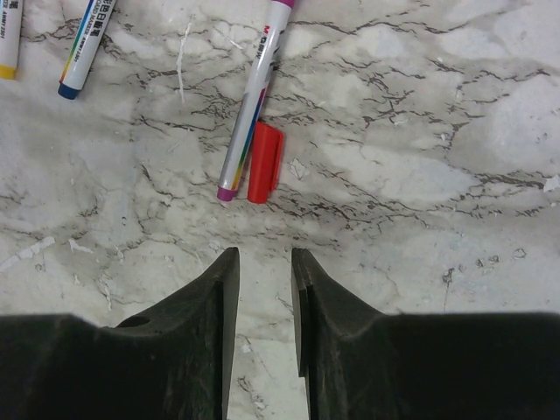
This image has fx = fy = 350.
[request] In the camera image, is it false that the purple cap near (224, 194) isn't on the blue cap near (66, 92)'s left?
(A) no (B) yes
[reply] A
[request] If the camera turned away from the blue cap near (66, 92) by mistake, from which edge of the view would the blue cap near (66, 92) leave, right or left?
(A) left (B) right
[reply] A
